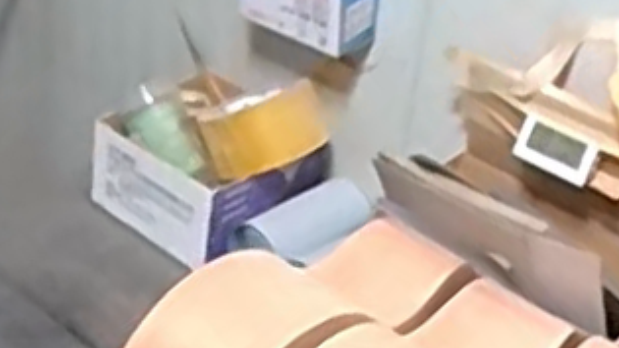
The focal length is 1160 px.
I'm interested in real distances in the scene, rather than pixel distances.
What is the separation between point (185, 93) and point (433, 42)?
0.833ft

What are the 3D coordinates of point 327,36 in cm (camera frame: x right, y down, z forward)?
(1.3, -10.6, 89.8)

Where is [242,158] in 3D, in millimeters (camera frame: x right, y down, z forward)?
(-56, -13, 971)

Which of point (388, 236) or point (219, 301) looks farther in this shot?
point (388, 236)

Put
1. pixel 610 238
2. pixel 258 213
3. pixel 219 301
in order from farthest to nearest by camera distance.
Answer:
pixel 258 213
pixel 610 238
pixel 219 301

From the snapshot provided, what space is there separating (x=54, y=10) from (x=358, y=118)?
0.411m

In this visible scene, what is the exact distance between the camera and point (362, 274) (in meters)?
0.747

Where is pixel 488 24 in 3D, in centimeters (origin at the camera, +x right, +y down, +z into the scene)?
(12.9, -10.8, 85.5)

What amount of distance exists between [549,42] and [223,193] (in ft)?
0.930

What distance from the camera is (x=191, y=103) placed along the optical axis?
1041mm

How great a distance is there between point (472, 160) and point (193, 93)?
0.878ft

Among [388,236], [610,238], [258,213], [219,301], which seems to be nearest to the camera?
[219,301]

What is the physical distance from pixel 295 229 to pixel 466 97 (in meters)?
0.213

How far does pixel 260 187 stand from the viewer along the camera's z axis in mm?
964

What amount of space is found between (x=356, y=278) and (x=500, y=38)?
22.5 cm

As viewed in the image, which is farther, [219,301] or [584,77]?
[584,77]

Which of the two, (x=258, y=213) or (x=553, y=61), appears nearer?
(x=553, y=61)

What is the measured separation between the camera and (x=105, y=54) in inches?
47.65

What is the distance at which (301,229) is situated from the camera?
40.21 inches

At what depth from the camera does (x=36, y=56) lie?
1277 mm

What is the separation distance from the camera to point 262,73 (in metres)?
1.067

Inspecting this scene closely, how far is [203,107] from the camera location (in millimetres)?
1044

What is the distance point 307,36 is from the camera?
91.4cm
